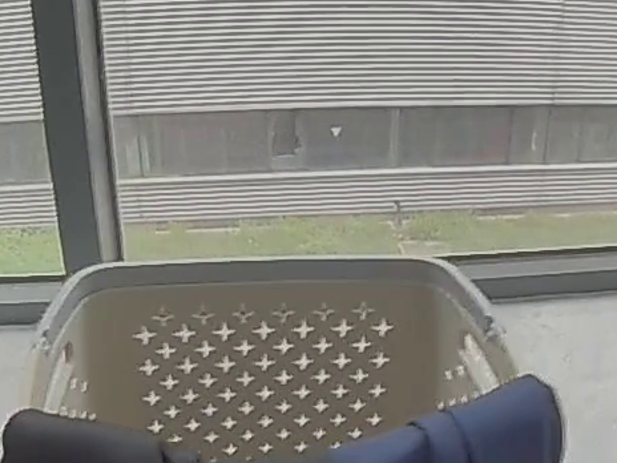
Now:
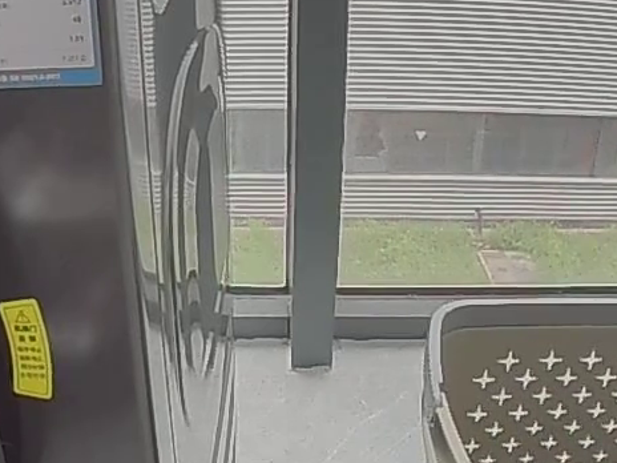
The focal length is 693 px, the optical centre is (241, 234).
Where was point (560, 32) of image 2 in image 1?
[311, 17]
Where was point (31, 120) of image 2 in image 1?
out of view
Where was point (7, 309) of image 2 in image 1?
out of view
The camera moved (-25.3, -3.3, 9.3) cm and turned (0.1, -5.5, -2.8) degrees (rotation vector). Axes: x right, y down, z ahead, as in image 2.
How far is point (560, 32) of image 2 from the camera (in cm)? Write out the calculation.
In image 1: (311, 17)
Lens distortion: too large to triangulate
Depth by eye ≈ 98.0 cm
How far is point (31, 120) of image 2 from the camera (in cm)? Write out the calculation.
In image 1: out of view, so can't triangulate
Depth by eye ≈ 25.7 cm
